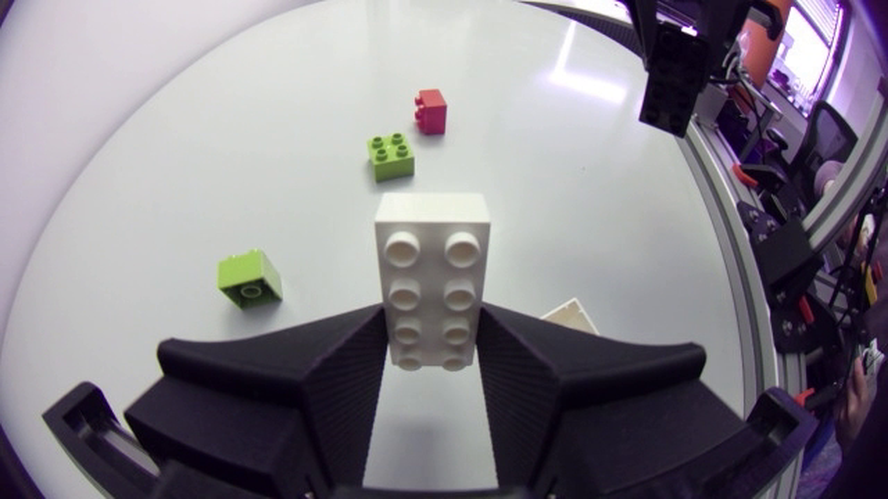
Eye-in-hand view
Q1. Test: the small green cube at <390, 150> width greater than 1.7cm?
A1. yep

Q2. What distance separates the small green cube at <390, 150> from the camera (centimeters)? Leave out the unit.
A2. 23.8

